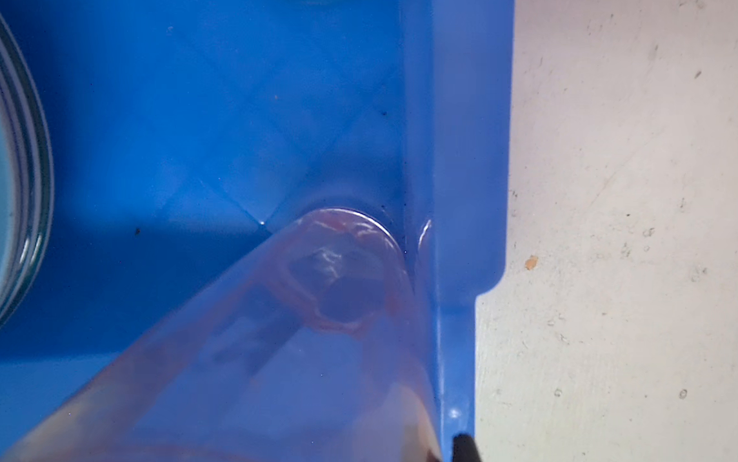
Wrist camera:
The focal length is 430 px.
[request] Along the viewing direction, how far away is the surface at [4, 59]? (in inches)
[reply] 6.4 inches
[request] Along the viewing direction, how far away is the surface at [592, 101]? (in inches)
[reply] 7.4 inches
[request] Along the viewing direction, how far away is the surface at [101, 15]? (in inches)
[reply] 7.4 inches
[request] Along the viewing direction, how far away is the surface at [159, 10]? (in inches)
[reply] 7.3 inches
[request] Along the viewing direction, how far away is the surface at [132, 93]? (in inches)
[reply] 7.7 inches
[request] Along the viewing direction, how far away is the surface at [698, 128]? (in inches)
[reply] 7.4 inches
